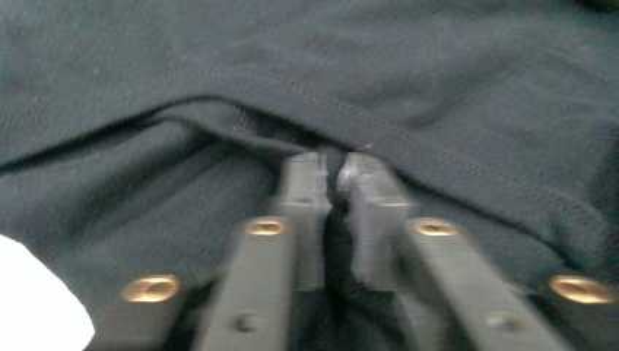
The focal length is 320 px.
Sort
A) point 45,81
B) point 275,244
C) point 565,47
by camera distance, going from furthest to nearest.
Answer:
point 565,47
point 45,81
point 275,244

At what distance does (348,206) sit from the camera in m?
0.099

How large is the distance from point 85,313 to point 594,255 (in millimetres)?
153

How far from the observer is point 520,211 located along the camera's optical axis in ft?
0.339

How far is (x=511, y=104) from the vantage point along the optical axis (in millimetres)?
151

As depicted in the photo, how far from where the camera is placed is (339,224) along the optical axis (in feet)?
0.324

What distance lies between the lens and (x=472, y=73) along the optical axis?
0.509ft

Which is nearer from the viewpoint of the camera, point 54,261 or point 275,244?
point 275,244

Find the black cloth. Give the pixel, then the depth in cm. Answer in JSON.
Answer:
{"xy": [292, 72], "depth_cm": 13.8}

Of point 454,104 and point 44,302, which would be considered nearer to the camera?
point 44,302

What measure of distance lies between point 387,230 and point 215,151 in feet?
0.227

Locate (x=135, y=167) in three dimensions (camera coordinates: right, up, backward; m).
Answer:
(-0.057, 0.003, -0.103)

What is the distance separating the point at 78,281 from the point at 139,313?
2.09 inches

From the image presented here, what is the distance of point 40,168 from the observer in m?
0.103

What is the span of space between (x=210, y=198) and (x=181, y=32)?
97 millimetres

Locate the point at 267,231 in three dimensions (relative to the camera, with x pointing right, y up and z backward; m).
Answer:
(-0.009, -0.012, -0.071)

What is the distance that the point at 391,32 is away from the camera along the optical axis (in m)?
0.163

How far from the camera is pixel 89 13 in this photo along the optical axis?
6.11 inches
